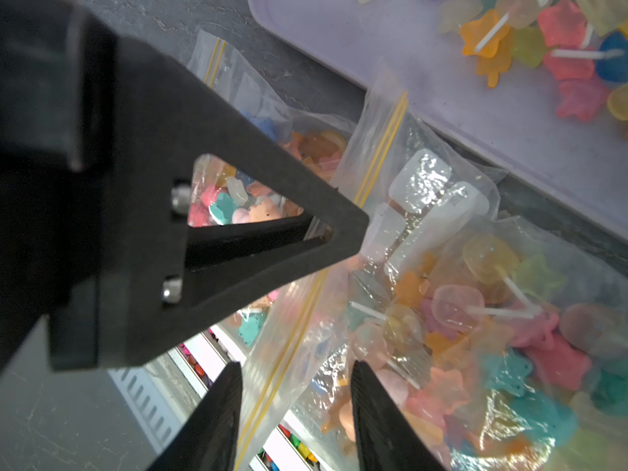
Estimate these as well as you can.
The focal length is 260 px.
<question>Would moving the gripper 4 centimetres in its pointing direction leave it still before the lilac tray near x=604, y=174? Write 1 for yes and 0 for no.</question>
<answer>1</answer>
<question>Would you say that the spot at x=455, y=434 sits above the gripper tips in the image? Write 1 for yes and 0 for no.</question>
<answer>0</answer>
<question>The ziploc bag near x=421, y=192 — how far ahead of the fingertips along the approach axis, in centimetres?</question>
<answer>6.1 centimetres</answer>
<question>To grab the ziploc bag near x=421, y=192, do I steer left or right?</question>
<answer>right</answer>
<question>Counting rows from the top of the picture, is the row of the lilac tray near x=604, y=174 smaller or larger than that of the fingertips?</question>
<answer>smaller</answer>
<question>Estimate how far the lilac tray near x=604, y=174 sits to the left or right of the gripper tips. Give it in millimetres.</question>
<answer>150 millimetres to the right</answer>
